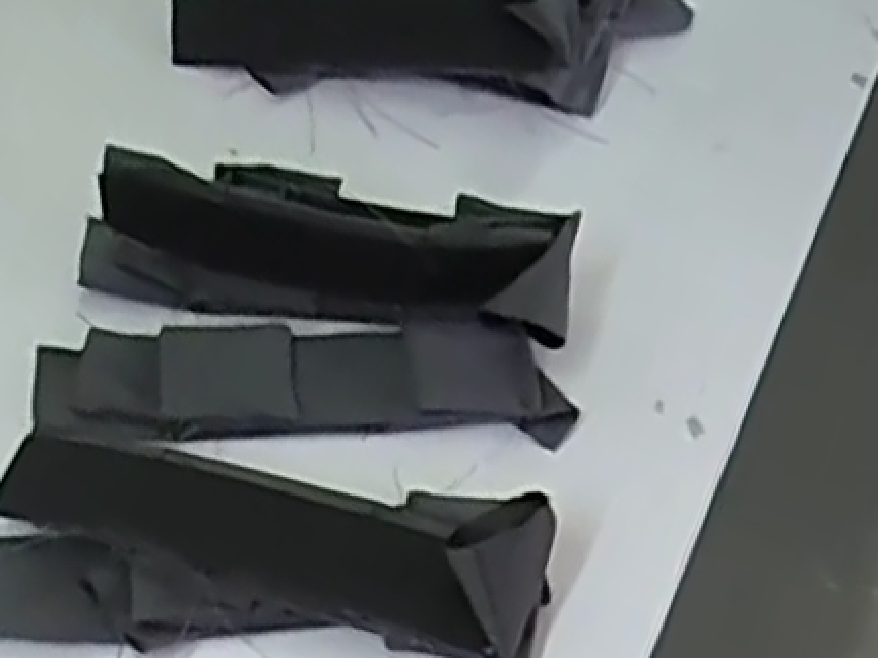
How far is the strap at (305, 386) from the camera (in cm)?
51.8
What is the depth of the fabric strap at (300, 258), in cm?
52.5
